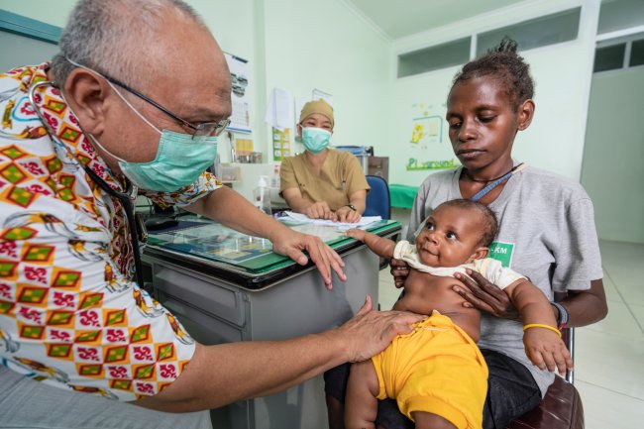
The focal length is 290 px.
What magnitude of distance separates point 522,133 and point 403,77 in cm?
215

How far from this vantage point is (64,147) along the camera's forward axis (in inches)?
22.1

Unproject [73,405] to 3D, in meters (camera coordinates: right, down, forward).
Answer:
(-0.57, 0.44, 0.66)

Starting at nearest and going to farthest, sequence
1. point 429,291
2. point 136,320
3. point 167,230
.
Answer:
point 136,320 < point 429,291 < point 167,230

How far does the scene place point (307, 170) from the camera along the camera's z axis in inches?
85.0

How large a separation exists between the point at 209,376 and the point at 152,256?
0.60 m

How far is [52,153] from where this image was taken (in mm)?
533

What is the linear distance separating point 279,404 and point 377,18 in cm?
503

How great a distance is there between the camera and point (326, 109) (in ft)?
6.66

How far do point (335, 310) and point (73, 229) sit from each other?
907mm

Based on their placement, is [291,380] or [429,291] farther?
[429,291]

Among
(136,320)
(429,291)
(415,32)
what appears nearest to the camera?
(136,320)

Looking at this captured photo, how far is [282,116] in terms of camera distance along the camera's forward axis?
3.10m

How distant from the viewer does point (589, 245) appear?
812 mm

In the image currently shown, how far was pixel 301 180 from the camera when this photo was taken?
2129 mm

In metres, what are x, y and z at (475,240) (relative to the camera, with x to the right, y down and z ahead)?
(0.49, 0.08, 0.93)

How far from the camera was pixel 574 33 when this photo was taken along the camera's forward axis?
3.85 metres

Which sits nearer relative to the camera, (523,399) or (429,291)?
(523,399)

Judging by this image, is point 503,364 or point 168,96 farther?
point 503,364

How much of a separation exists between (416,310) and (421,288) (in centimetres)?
7

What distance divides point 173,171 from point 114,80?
8.9 inches

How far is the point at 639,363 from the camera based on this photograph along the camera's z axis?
176cm

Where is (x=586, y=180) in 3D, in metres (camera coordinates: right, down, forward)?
(4.28, -0.55, 4.66)
